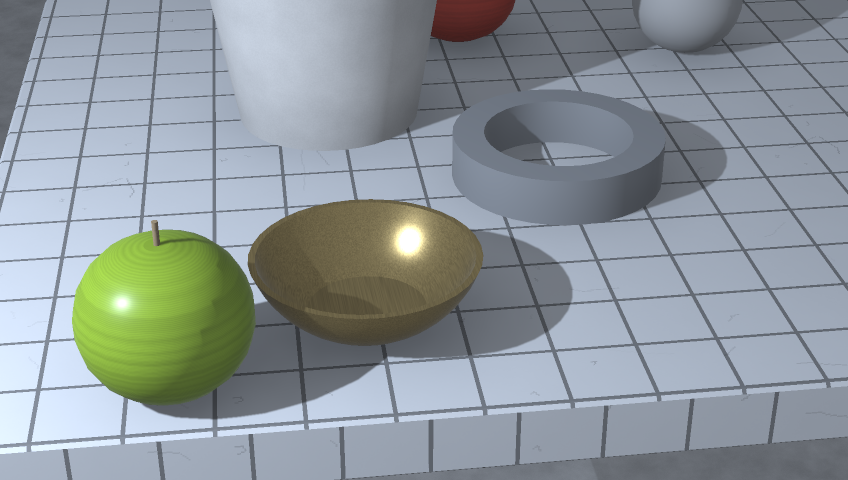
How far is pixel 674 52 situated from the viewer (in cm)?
88.2

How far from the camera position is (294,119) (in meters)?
0.754

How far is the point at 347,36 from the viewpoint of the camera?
0.721 meters

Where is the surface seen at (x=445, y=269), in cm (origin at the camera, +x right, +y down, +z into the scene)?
(0.9, 1.3, 63.0)

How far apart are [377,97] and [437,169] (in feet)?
0.165

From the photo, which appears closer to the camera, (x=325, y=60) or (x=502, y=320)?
(x=502, y=320)

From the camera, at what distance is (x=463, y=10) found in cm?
85.9

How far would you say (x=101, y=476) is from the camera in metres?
0.555

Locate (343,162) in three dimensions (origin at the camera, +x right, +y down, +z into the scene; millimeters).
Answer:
(-42, -41, 752)

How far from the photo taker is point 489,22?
34.29 inches

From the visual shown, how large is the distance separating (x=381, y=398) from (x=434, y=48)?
36.7 cm

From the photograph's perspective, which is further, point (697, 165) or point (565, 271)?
point (697, 165)

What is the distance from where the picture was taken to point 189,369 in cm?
53.6

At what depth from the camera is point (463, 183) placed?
716mm

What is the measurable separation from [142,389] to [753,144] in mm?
381

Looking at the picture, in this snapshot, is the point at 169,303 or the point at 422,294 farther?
the point at 422,294

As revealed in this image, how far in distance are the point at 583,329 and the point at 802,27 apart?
39.2cm

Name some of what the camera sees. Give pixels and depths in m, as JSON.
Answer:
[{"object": "bowl", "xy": [365, 269], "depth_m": 0.646}]
